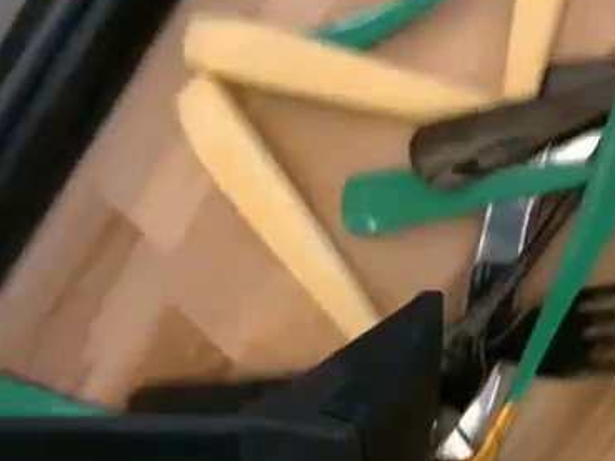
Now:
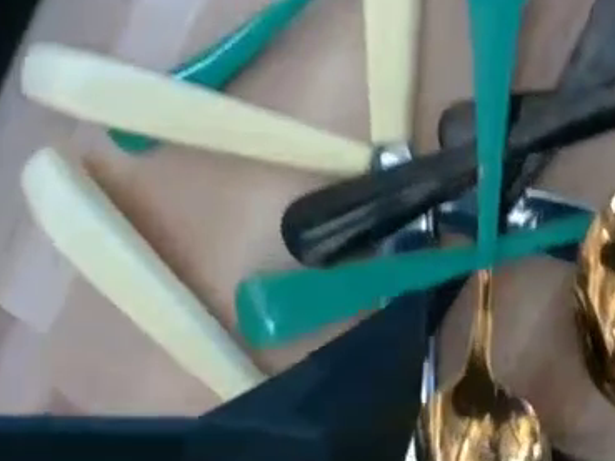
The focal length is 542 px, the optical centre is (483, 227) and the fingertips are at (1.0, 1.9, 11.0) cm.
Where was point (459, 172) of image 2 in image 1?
[575, 113]
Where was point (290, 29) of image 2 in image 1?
[438, 6]
